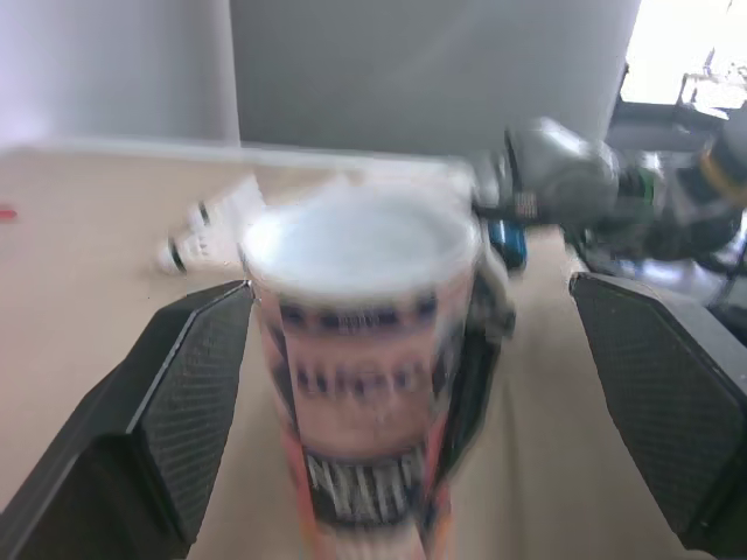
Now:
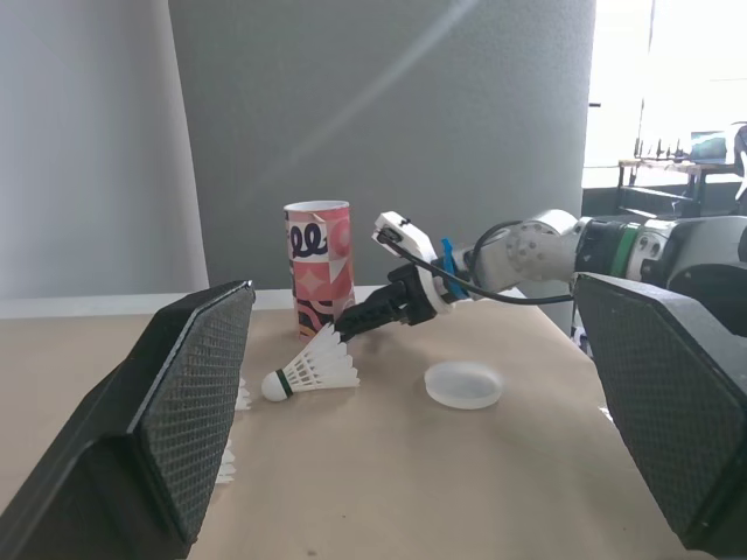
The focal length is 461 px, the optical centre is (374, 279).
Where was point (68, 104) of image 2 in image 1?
out of view
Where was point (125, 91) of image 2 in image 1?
out of view
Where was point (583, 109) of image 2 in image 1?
[635, 2]
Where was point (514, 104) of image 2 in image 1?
out of view
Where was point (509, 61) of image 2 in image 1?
out of view
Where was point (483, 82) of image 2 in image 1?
out of view
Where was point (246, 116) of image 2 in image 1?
out of view
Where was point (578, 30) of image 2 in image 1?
out of view
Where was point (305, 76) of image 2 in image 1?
out of view
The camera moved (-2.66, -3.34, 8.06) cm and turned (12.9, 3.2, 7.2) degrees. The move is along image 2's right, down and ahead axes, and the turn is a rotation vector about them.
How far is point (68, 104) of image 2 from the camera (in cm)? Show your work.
In image 1: out of view, so can't triangulate
Estimated depth ≈ 80.9 cm
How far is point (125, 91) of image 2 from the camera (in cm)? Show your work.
In image 1: out of view, so can't triangulate
Estimated depth ≈ 88.9 cm
